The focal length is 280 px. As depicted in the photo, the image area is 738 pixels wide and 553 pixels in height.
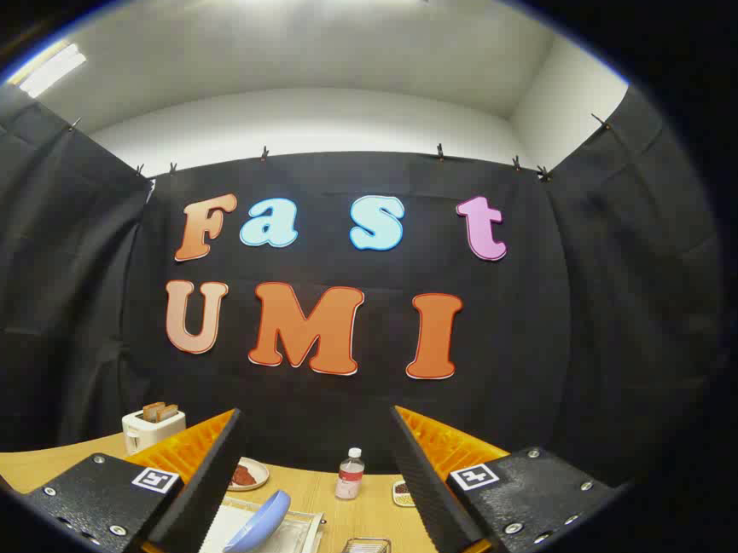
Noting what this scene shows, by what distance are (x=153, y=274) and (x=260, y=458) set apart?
898 mm

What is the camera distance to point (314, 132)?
142.0 cm

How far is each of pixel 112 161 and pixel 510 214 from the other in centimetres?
177.0

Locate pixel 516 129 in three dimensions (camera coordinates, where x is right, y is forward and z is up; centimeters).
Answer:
(127.9, 171.7, 136.9)

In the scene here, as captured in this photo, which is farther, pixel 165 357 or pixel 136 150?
pixel 136 150

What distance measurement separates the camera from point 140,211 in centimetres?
95.7

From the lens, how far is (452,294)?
2.768ft

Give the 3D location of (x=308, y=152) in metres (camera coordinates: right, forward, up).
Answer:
(-0.256, 1.182, 0.684)

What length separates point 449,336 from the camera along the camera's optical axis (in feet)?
2.617

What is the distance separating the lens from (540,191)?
1.008 metres

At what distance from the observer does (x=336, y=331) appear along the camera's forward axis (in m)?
0.797

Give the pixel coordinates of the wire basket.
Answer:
(360, 552)

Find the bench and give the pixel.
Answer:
(358, 511)

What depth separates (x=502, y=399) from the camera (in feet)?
2.384

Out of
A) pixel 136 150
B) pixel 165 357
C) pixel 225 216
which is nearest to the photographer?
pixel 165 357

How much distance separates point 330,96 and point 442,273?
67.04 inches

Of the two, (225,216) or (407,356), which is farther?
(225,216)

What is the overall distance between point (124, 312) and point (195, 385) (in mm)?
505

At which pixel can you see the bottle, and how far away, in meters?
[349, 475], 0.464 meters

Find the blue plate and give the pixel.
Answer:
[258,523]

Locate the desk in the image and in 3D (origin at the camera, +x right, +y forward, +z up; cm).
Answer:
[320,495], at (-8.2, 46.7, -60.9)

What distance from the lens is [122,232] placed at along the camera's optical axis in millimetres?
847
